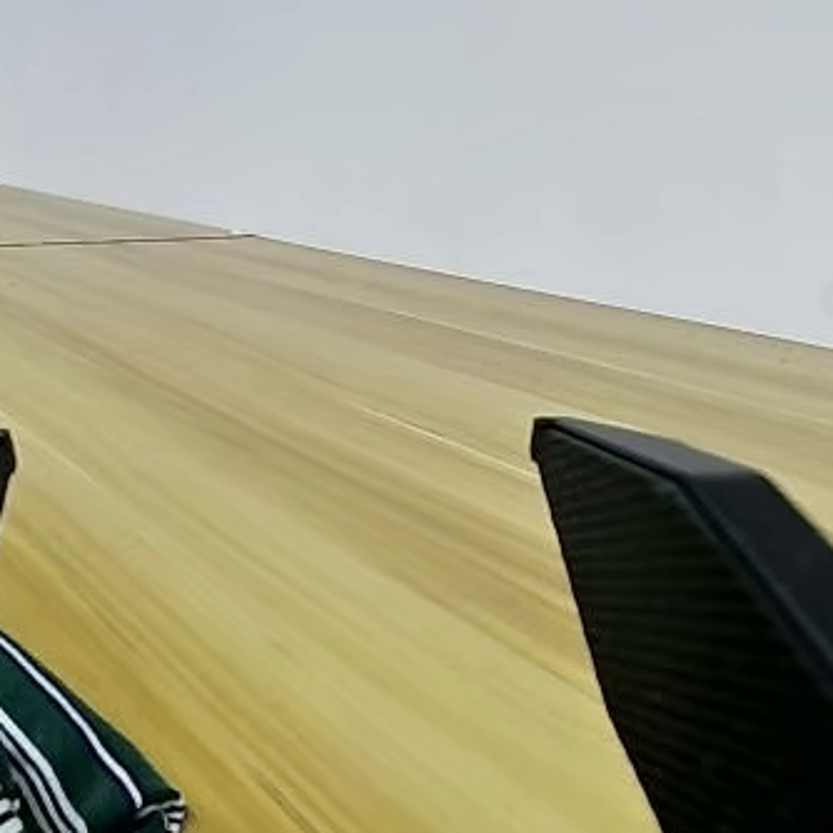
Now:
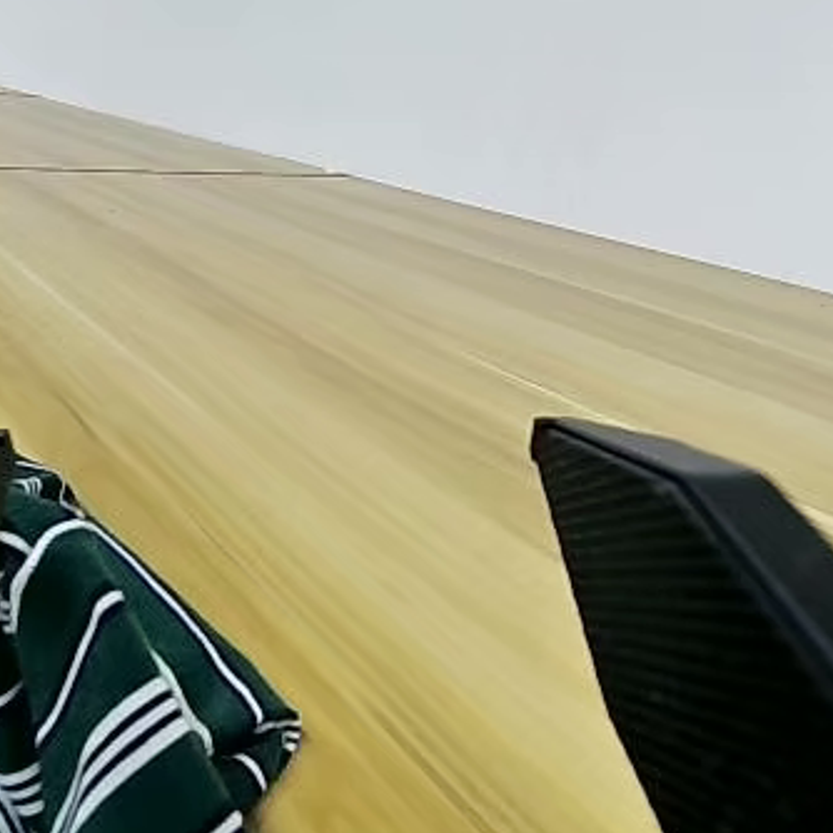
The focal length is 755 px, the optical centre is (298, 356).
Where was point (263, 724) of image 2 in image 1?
[143, 808]
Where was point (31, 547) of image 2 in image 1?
out of view
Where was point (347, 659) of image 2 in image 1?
[237, 729]
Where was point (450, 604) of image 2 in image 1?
[341, 661]
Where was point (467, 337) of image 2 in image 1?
[366, 390]
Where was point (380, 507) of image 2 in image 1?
[275, 569]
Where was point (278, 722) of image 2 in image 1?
[159, 803]
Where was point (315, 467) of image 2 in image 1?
[212, 534]
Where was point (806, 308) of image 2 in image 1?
[680, 337]
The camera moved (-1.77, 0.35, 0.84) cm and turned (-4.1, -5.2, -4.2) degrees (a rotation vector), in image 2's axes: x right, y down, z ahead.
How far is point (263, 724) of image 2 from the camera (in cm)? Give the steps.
Same point in image 1: (143, 808)
Lens distortion: small
Corrected for the turn = (143, 808) rotated by (4.1, 5.2, 4.2) degrees = (189, 722)
Parallax in x = 189 - 263 = -74 px
Pixels from centre = 189 - 298 = -109 px
Depth = (focal length × move right - pixels from centre × move ahead) / parallax = (755 × (-1.77) - (-109) × 0.84) / (-74) = (-1336.35 - (-91.56)) / (-74) = -1244.79 / (-74) = 16.8 cm
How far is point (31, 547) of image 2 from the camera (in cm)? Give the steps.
Same point in image 1: out of view, so can't triangulate
Depth ≈ 17.1 cm
